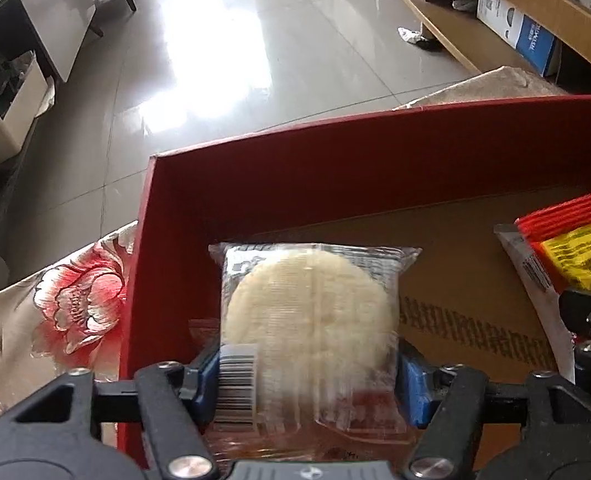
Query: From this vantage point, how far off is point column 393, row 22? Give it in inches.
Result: 36.4 in.
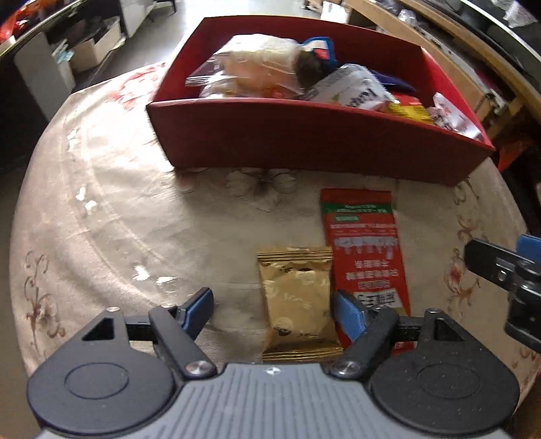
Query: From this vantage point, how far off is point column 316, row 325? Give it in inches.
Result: 5.6 in.
